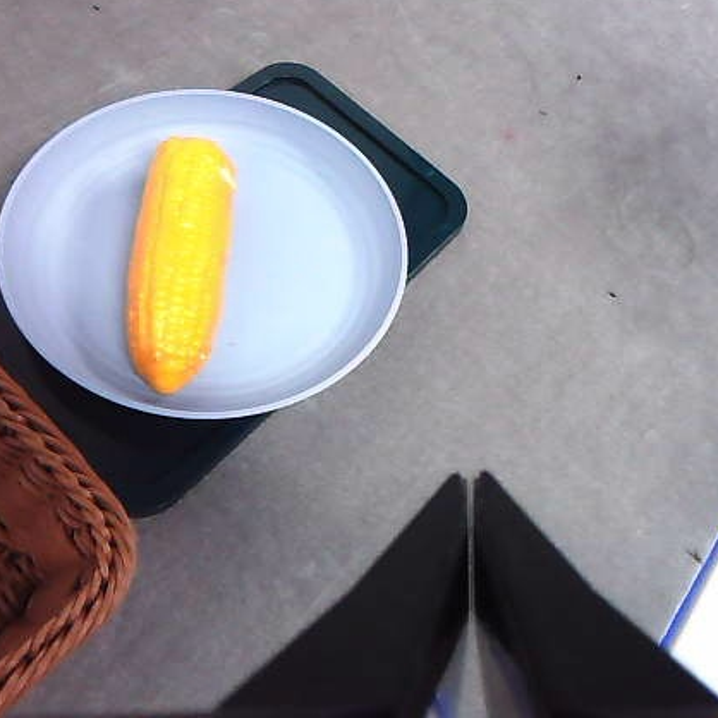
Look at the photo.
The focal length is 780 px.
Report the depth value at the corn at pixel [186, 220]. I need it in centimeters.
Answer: About 39.3 centimeters from the camera.
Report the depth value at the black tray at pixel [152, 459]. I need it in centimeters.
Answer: About 37.6 centimeters from the camera.
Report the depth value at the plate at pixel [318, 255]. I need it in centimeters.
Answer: About 45.2 centimeters from the camera.
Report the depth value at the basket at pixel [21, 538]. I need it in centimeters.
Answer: About 32.5 centimeters from the camera.
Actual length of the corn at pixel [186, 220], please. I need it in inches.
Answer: 5.4 inches.
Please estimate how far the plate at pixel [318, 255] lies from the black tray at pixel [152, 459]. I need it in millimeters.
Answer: I get 144 millimeters.
